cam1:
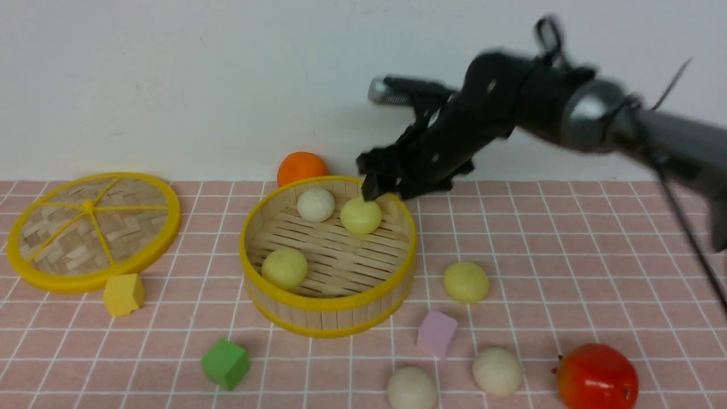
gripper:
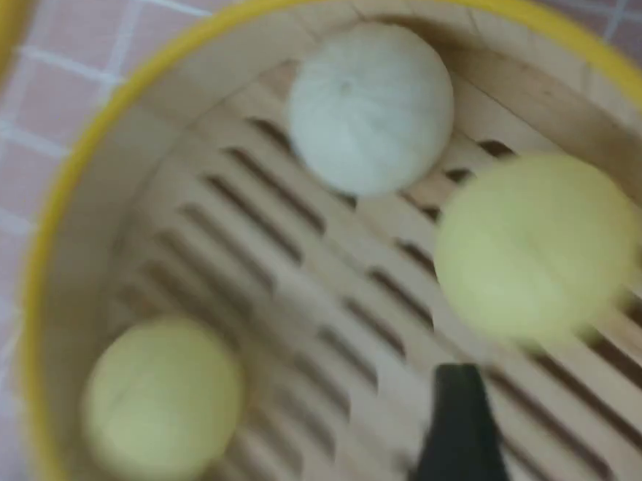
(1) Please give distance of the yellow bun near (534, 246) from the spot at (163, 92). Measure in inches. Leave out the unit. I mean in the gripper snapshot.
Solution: 6
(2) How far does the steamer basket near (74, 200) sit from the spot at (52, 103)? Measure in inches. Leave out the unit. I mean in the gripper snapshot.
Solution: 3
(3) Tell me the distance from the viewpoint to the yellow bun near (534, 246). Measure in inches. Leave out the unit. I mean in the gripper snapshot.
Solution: 7
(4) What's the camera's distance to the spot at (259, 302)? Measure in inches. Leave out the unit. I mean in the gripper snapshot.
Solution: 10
